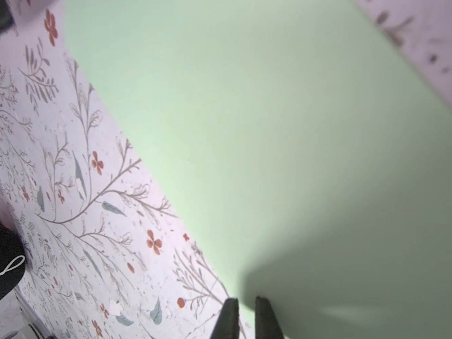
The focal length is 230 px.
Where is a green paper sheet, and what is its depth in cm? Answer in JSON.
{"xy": [350, 210], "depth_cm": 6.7}
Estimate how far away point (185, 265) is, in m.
0.121
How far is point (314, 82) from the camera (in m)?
0.063
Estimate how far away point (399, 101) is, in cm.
5.5
